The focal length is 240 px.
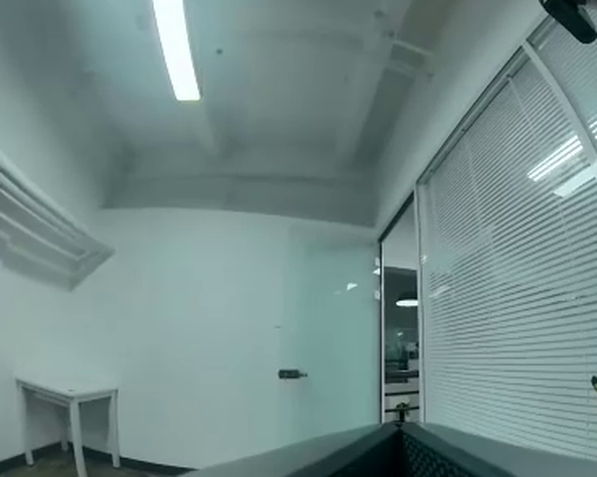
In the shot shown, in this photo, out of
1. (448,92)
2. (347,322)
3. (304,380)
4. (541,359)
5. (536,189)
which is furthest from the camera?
(347,322)

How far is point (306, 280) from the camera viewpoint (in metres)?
2.220

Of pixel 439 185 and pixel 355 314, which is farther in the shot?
pixel 355 314

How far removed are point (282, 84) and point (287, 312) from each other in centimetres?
205.2

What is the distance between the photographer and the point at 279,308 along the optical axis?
2122 millimetres

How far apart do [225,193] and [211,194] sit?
152 millimetres

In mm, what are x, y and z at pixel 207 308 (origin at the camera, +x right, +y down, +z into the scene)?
(-809, 569, 2158)

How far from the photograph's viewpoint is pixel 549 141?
1.782 feet

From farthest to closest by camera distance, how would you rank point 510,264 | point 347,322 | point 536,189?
1. point 347,322
2. point 510,264
3. point 536,189

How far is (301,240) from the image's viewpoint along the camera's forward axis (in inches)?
94.70

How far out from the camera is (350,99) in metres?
2.174

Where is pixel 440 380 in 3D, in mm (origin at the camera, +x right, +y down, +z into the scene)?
(672, 704, 924)

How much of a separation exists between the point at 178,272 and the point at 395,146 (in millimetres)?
2284

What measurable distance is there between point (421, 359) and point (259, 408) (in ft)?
4.614

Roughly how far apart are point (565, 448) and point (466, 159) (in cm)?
131.7

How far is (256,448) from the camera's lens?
1621mm

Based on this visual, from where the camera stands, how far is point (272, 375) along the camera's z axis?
73.61 inches

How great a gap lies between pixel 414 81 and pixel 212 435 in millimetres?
3424

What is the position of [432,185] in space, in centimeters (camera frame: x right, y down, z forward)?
(81.0, -37.4, 139.5)

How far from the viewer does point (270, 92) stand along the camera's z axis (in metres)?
2.356

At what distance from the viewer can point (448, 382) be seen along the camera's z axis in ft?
2.813

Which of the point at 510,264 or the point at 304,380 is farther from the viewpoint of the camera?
the point at 304,380
